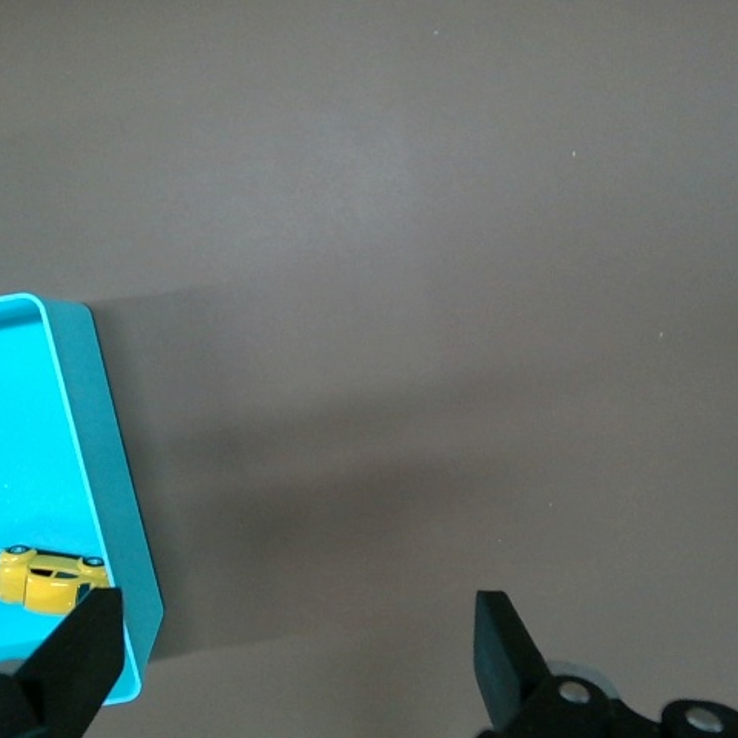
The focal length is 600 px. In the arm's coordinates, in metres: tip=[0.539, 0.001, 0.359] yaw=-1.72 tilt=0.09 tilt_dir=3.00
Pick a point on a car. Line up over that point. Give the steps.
Car: pixel (48, 575)
Spot straight below the gripper: (327, 372)
Error right in the picture ≈ -0.247 m
Error up in the picture ≈ -0.167 m
Picture right, in the arm's axes = (cos(yaw), sin(yaw)) = (cos(-1.72), sin(-1.72)) = (-0.149, -0.989)
Picture up, in the arm's axes = (-sin(yaw), cos(yaw)) = (0.989, -0.149)
Move = error right · picture right + error up · picture up = -0.247 · (-0.149, -0.989) + (-0.167) · (0.989, -0.149) = (-0.128, 0.269) m
New position = tip + move = (0.539, 0.001) + (-0.128, 0.269) = (0.411, 0.270) m
Length of the move = √((-0.128)² + 0.269²) = 0.298 m
Lined up before the move (within 0.02 m)? 0.298 ≥ 0.02, so no
